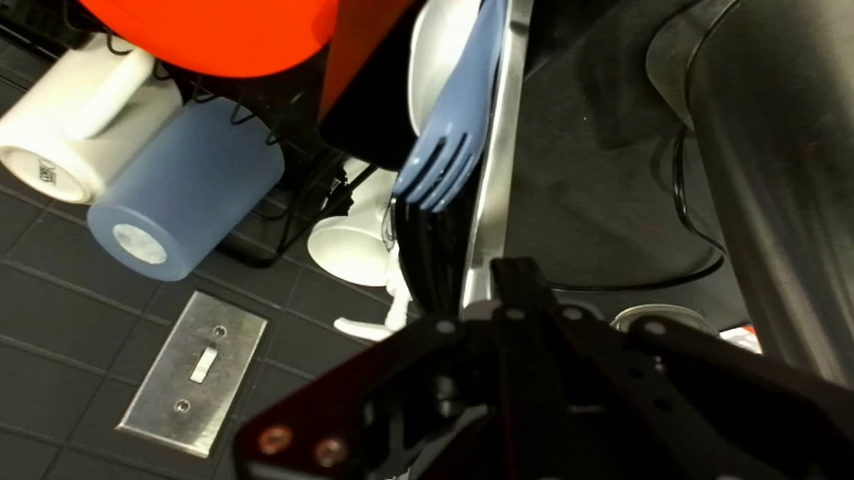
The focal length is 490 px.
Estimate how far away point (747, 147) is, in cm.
23.4
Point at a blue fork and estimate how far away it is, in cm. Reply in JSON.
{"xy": [446, 152], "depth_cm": 17.1}
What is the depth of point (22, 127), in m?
0.30
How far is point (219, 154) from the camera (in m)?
0.35
